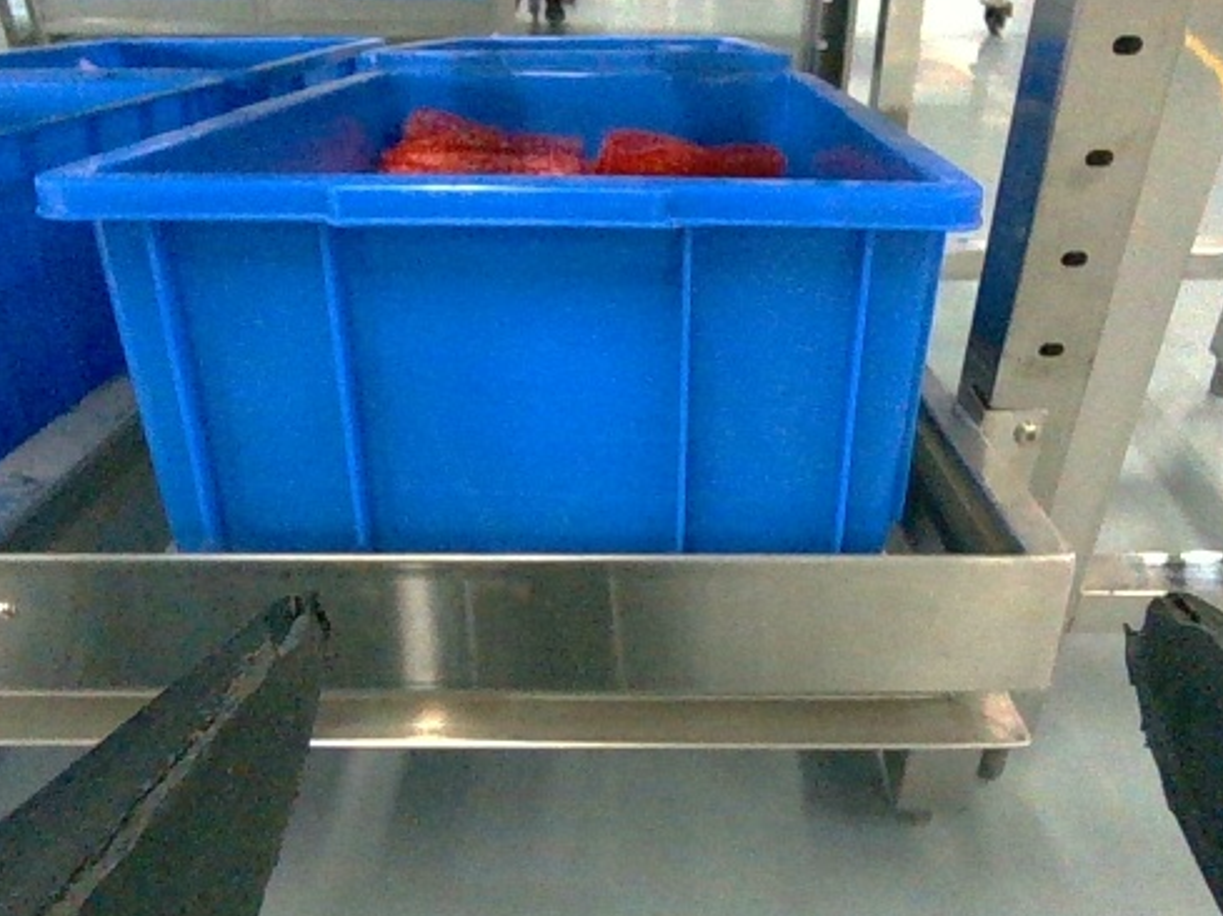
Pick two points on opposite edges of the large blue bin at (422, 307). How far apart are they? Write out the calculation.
Actual span: about 31.6 cm
Endpoints: (116, 307), (931, 307)
Apparent span = 931 - 116 = 815 px
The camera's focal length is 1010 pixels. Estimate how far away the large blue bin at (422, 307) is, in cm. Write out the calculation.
Depth = focal length * actual span / apparent span = 1010 * 31.6 / 815 = 39.2 cm
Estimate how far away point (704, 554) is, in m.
0.405
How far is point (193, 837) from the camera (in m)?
0.075
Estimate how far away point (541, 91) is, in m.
0.810
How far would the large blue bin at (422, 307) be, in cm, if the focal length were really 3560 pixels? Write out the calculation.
Depth = focal length * actual span / apparent span = 3560 * 31.6 / 815 = 138.0 cm
